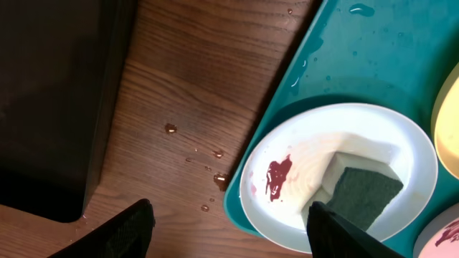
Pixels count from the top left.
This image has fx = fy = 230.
Would shifting the gripper slightly leftward, as seen by the camera, bring it nearer to the green scouring sponge at pixel <366, 189>? no
After mirroring the image left-to-right, is the green scouring sponge at pixel <366, 189> on the left or right side? left
